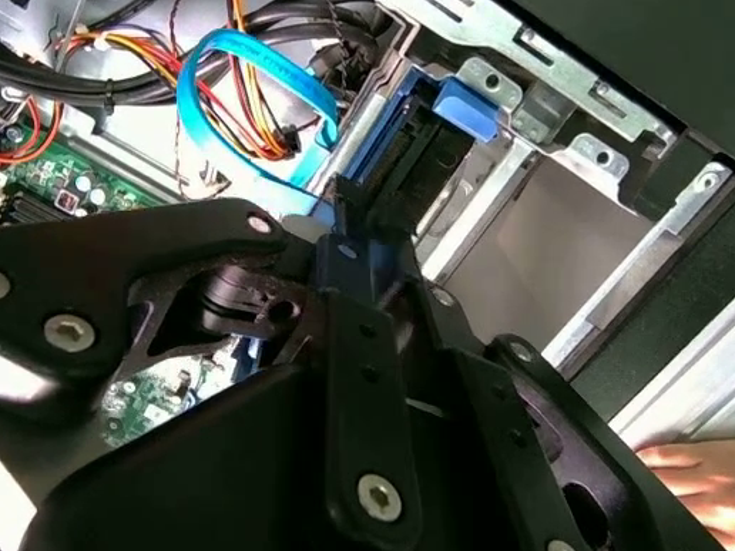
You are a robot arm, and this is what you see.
1. From this vantage point, how far off is the surface at x=460, y=6? Tell me briefly.
About 12.5cm from the camera.
2. From where this photo was taken, how far away is the surface at x=281, y=319? Tell me briefly.
That's 11.2cm.
3. How far away does the surface at x=496, y=111 sit from the point where this was shot? Tell me briefly.
14.4cm from the camera.
4. From where the camera stands, is the surface at x=647, y=148 or the surface at x=168, y=443 closer? Tell me briefly.
It looks like the surface at x=168, y=443 is nearer.
